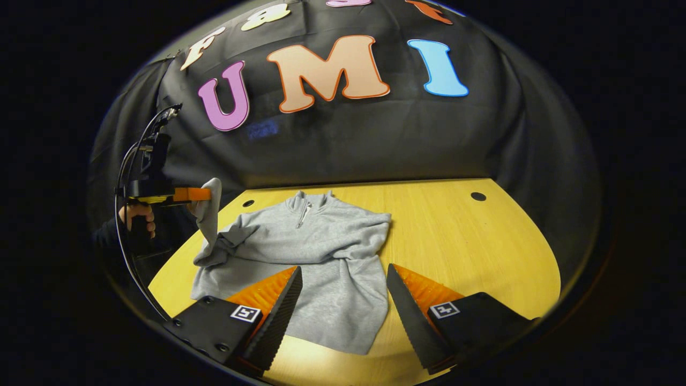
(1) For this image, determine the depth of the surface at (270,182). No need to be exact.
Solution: 0.71 metres
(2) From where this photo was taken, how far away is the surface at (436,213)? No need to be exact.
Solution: 0.42 metres
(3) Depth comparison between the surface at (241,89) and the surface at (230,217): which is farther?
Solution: the surface at (230,217)
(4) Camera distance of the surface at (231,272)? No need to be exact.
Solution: 0.31 metres
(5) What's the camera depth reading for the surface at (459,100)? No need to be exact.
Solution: 0.40 metres
